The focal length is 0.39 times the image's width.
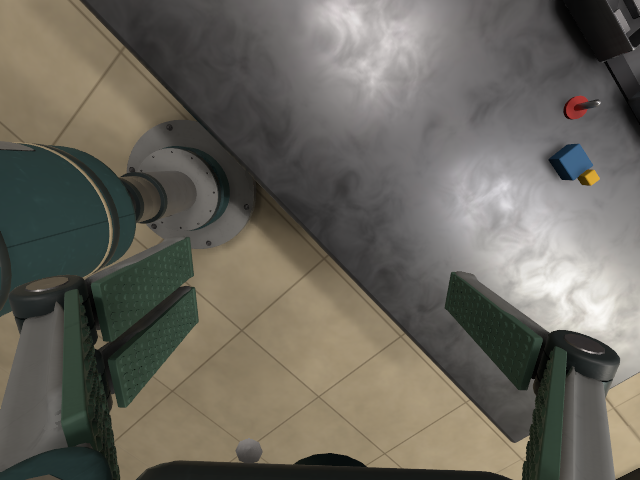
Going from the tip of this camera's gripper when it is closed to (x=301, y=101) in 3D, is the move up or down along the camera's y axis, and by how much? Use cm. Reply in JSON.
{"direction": "up", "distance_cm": 23.9}

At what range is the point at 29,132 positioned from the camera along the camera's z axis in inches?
45.52

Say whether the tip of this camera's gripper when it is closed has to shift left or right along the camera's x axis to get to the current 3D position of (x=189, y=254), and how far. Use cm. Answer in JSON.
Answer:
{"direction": "left", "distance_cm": 8.2}

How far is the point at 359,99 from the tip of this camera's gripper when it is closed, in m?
0.34

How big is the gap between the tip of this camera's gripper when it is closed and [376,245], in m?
0.30

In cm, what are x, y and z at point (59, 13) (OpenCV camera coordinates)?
(-101.3, -88.1, 103.3)

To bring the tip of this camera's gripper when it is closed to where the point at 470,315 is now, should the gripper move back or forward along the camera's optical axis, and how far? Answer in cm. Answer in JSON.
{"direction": "back", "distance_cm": 2.6}

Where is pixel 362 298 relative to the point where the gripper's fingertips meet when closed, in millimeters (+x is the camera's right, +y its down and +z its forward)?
(216, 269, 1183)

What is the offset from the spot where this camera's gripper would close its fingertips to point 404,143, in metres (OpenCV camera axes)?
(0.131, -0.180, 0.242)

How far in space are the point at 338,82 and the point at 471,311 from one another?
0.37 m

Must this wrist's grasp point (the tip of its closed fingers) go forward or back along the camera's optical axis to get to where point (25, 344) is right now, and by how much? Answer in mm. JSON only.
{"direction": "back", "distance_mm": 98}

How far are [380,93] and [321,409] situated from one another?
66.37 inches

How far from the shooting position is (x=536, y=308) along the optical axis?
491mm

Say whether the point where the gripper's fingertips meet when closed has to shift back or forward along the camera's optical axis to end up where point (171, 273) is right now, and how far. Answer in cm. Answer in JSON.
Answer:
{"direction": "back", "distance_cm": 2.7}

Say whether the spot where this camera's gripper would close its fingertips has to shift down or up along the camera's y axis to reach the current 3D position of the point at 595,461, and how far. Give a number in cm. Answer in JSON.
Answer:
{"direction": "down", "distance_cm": 2.6}

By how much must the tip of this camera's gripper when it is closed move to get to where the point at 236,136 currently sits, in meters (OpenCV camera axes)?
(-0.131, -0.192, 0.242)

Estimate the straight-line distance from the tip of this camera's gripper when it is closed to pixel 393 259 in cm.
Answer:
32.2

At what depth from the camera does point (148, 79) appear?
1092 millimetres

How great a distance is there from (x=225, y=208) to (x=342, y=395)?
1224 mm

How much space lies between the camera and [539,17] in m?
0.37
